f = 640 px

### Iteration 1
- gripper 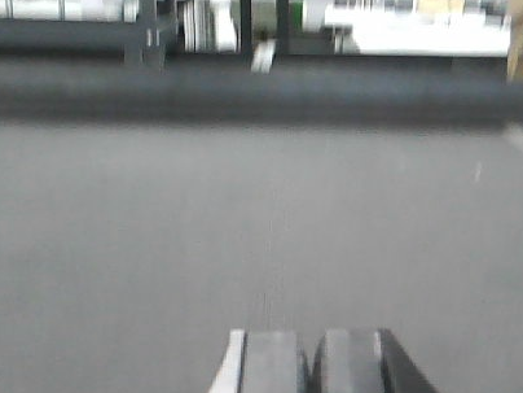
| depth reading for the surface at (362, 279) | 20.9 inches |
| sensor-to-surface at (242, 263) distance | 22.0 inches |
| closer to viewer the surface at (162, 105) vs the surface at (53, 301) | The surface at (53, 301) |

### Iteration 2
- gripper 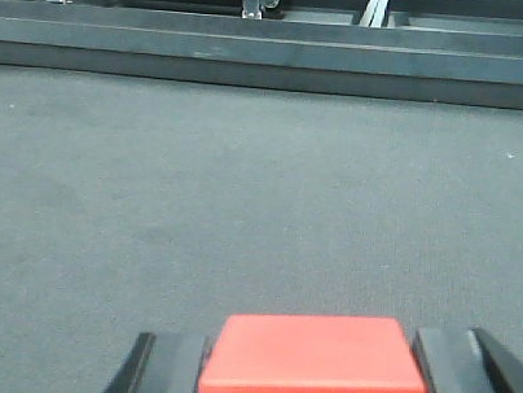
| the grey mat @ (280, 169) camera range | 30.6 inches |
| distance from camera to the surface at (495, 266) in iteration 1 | 21.6 inches |
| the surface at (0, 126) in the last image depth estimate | 35.0 inches |
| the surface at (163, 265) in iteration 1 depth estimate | 22.1 inches |
